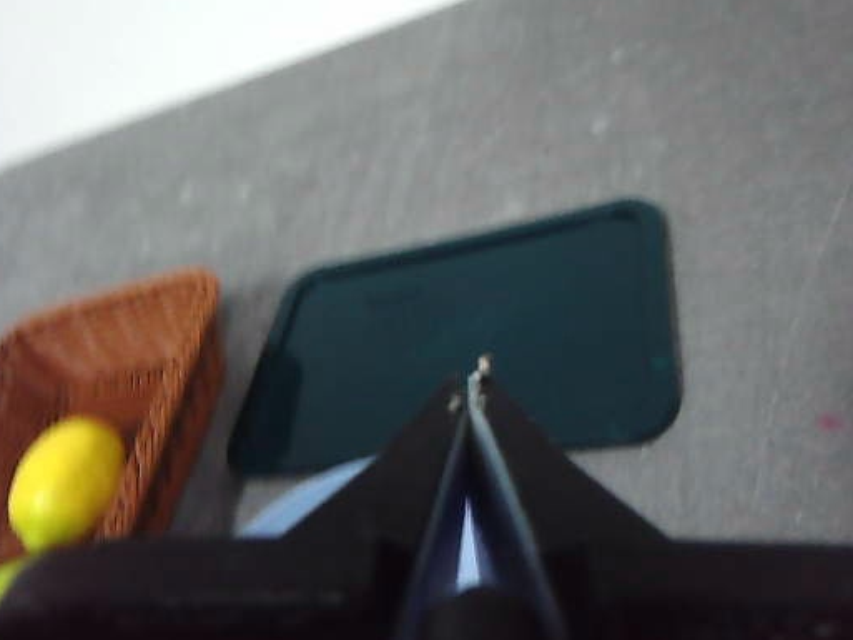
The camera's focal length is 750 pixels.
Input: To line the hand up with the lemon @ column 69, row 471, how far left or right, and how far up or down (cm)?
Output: The end effector points straight at the lemon @ column 69, row 471 after shifting 22.3 cm left and 19.6 cm down.
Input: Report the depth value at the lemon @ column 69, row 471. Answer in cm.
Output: The z-distance from the camera to the lemon @ column 69, row 471 is 42.1 cm.
